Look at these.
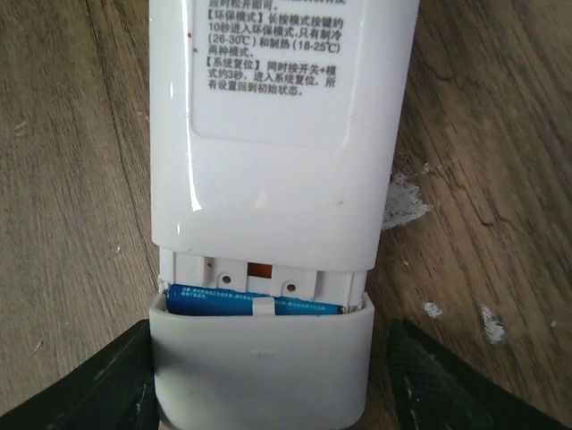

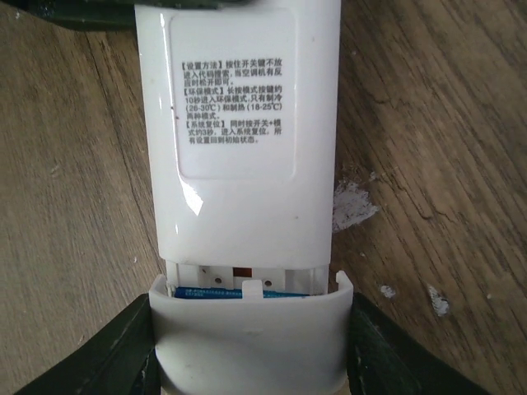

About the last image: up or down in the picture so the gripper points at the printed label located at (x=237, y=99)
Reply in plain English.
It's up.

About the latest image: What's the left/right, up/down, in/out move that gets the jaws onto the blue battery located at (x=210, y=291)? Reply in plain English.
Approximately 1.7cm left, 0.7cm up and 0.2cm forward.

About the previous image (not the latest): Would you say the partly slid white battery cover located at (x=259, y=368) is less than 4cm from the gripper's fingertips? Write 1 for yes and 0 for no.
1

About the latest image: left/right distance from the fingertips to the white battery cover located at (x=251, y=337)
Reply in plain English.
Probably 0.4cm left.

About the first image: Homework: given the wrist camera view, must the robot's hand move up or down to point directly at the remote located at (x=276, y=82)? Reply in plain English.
Needs to go up.

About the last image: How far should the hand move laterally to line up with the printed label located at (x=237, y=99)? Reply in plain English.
Best guess: 0.8cm left.

